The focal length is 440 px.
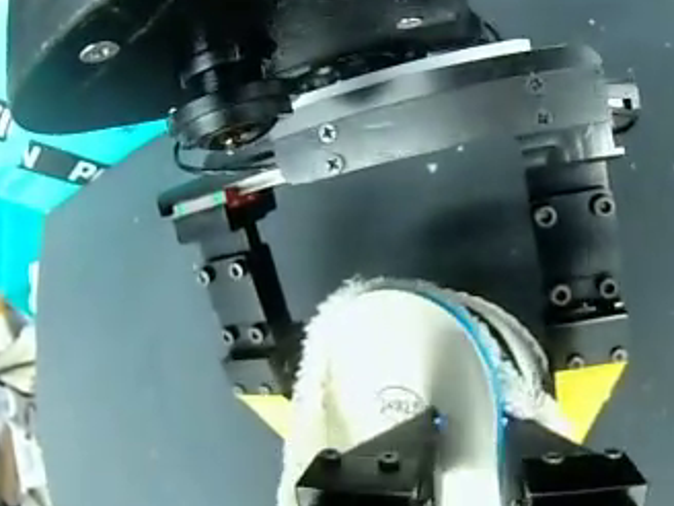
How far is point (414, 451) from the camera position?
90mm

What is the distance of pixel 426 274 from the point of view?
0.535 feet

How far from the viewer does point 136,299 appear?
267 millimetres

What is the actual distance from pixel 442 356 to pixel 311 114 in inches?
2.86

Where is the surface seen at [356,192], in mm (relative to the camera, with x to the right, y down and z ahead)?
(8, -26, 188)

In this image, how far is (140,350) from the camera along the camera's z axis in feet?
0.840

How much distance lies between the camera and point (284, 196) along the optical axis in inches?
8.28

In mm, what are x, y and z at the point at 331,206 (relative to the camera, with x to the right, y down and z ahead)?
(-3, -20, 193)

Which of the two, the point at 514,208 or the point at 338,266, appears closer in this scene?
the point at 514,208

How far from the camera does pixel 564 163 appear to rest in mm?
84

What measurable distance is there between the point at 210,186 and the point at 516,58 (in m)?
0.093

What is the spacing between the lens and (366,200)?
184 mm

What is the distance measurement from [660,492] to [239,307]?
0.153 meters

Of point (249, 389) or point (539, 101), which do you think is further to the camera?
point (249, 389)

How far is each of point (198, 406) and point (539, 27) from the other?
0.251m

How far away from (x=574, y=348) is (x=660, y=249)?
65mm

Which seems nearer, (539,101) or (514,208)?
(539,101)

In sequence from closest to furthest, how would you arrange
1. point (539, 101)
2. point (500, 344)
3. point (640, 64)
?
1. point (539, 101)
2. point (500, 344)
3. point (640, 64)

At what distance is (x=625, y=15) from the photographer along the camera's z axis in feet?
0.454

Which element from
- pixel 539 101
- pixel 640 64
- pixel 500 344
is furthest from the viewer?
pixel 640 64

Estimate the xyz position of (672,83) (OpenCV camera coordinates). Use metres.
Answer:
(0.126, -0.070, 0.123)

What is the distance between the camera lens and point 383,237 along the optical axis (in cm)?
17.6

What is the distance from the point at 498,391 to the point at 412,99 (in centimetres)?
7.6
